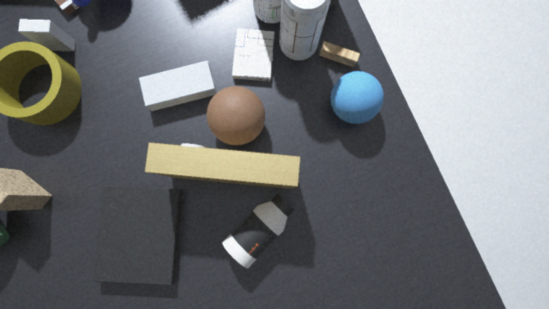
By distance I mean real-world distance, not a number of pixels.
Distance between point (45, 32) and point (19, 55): 5.5 cm
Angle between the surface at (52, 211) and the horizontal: 0°
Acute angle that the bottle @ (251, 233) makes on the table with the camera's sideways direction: 46°
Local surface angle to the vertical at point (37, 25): 90°
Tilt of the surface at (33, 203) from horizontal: 90°
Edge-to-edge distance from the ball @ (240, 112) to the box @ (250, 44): 2.9 cm
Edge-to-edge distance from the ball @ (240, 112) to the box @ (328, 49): 11.1 cm
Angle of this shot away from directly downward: 7°
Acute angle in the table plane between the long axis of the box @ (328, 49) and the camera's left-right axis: 20°
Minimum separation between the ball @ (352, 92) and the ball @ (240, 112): 8.7 cm
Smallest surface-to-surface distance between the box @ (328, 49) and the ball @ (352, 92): 2.2 cm
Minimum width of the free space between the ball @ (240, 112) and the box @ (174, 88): 1.4 cm
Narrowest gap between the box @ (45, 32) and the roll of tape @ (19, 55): 0.8 cm
